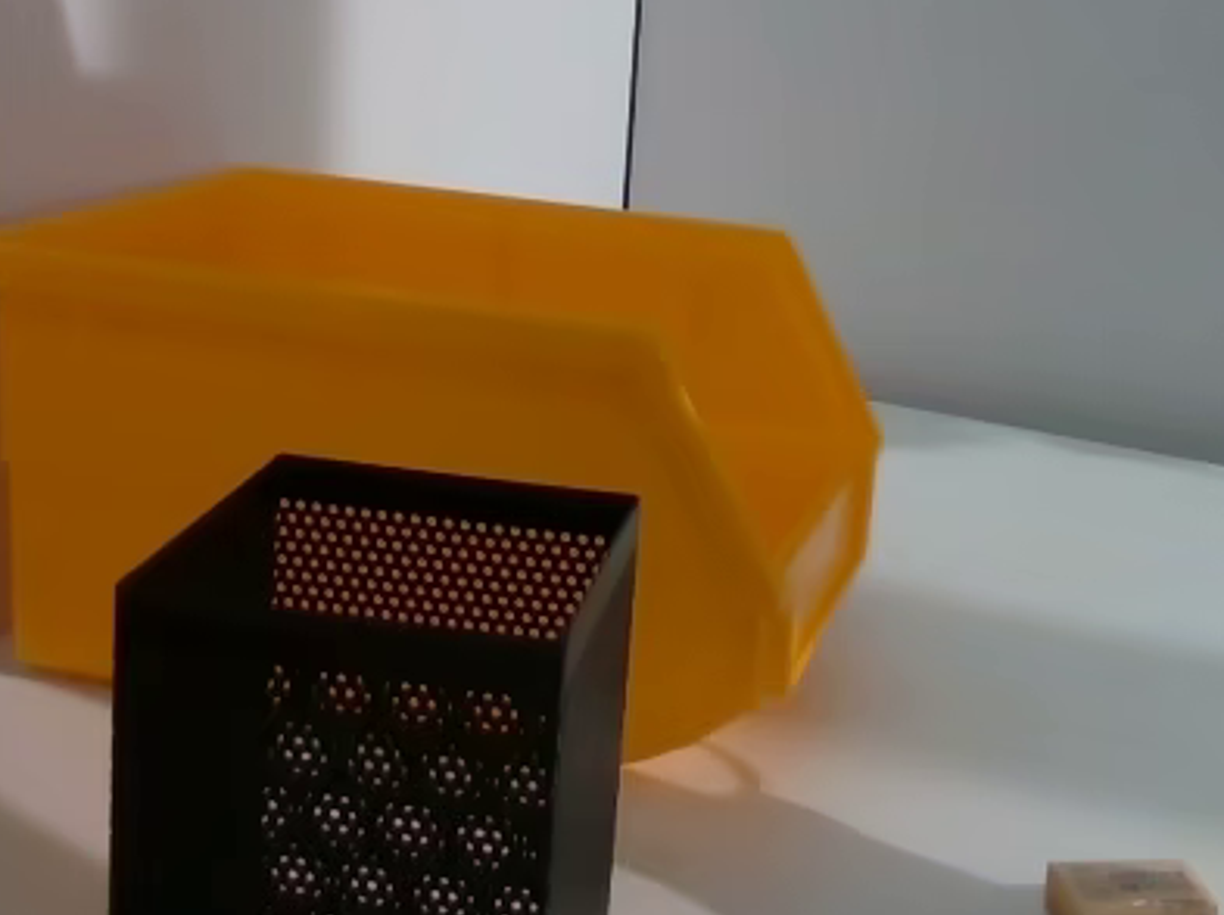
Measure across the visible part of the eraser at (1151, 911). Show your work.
Actual span ≈ 3.6 cm
Endpoints: (1048, 911), (1216, 911)
Span in pixels = 1216 - 1048 = 168 px
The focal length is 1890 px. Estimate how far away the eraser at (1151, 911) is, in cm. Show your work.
Distance from the camera = focal length * actual span / span in pixels = 1890 * 3.6 / 168 = 40.5 cm
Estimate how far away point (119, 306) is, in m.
0.467
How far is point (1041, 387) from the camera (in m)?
0.847
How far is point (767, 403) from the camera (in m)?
0.568
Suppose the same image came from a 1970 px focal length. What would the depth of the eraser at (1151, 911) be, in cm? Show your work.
Distance from the camera = focal length * actual span / span in pixels = 1970 * 3.6 / 168 = 42.2 cm
